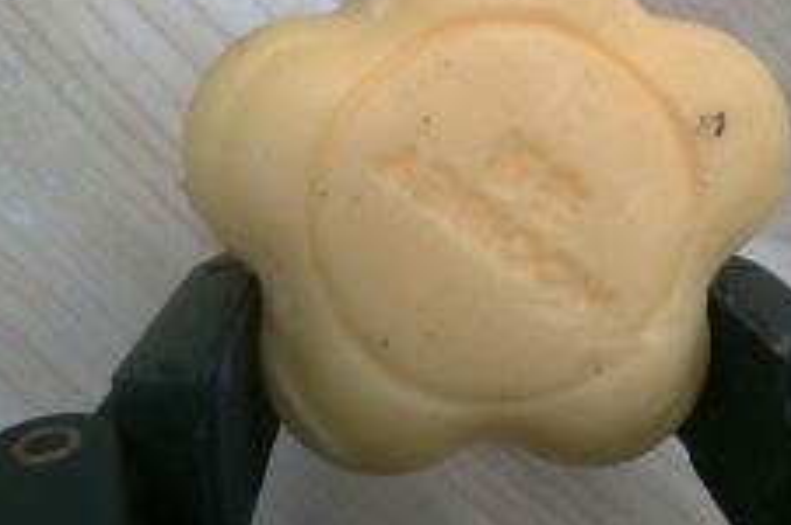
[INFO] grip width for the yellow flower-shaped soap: 56 millimetres.
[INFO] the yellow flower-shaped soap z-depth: 66 millimetres.
